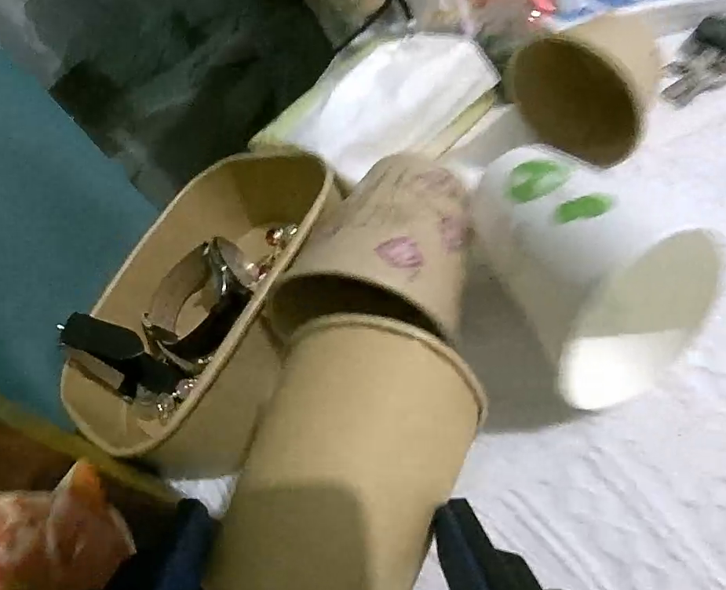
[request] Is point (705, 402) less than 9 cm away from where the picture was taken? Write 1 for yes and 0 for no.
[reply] 0
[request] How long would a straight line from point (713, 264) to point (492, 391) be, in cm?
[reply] roughly 10.0 cm
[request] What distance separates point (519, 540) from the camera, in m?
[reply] roughly 0.146 m
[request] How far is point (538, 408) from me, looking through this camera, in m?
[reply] roughly 0.173 m
